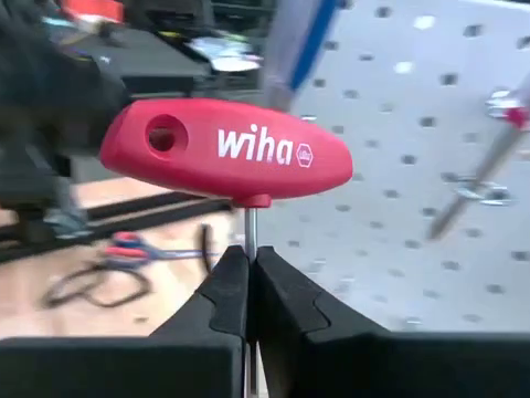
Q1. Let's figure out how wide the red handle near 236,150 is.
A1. approx. 24 millimetres

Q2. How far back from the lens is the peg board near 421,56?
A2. approx. 209 millimetres

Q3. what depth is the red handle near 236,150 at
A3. approx. 89 millimetres

